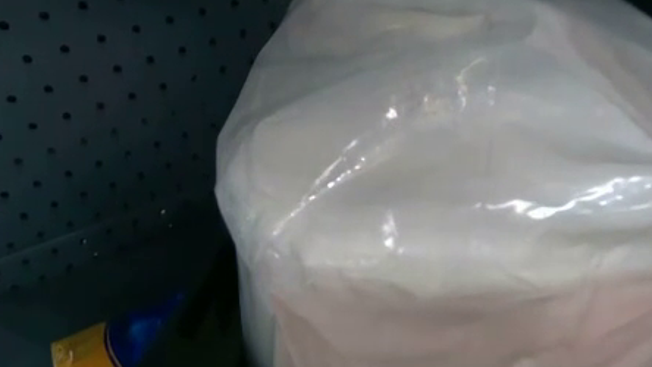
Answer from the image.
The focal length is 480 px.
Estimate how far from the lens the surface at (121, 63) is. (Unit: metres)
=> 0.380
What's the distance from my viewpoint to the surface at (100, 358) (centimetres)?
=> 34.5
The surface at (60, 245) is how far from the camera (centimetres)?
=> 45.1
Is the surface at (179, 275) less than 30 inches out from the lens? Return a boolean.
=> true
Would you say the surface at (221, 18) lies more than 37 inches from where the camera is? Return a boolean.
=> false
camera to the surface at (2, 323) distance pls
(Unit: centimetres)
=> 43.3
